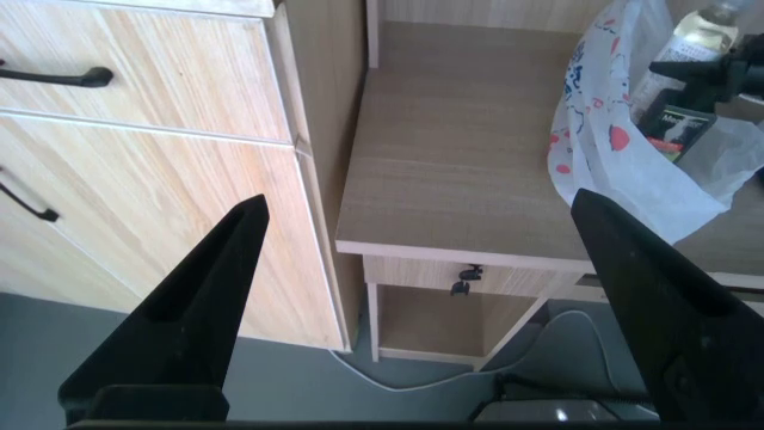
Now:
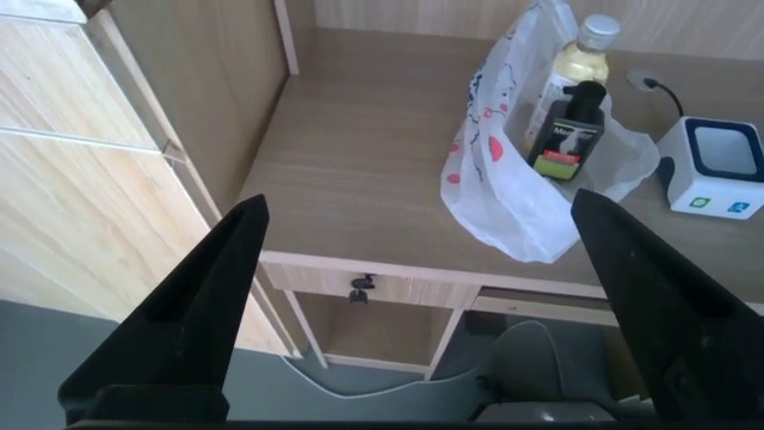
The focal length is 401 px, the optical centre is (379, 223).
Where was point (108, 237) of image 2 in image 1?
[196, 234]
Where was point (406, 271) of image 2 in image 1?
[522, 262]
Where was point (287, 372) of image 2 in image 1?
[336, 366]
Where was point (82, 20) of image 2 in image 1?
[269, 14]
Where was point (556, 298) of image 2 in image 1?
hidden
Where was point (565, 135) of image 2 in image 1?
[673, 123]
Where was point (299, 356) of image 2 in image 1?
[349, 350]
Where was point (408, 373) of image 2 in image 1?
[460, 365]
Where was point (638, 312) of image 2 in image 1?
on the gripper
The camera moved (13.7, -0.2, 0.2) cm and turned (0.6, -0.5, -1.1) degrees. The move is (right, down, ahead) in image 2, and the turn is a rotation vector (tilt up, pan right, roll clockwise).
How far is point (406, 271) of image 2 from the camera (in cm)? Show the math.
In image 1: (522, 262)
Lens distortion: small
With the camera's turn undone = (522, 262) rotated by (-0.6, 0.5, 1.1) degrees = (525, 269)
Shift in x = 525 - 406 = 119 px
Pixels from centre = 525 - 379 = 146 px
Depth = (focal length × move right - pixels from centre × move ahead) / shift = (401 × 13.7 - 146 × 0.2) / 119 = (5493.7 - 29.2) / 119 = 5464.5 / 119 = 45.9 cm
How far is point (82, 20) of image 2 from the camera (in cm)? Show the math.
In image 1: (269, 14)
Lens distortion: small
With the camera's turn undone = (269, 14) rotated by (-0.6, 0.5, 1.1) degrees = (277, 18)
Shift in x = 277 - 82 = 195 px
Pixels from centre = 277 - 379 = -102 px
Depth = (focal length × move right - pixels from centre × move ahead) / shift = (401 × 13.7 - (-102) × 0.2) / 195 = (5493.7 - (-20.4)) / 195 = 5514.1 / 195 = 28.3 cm
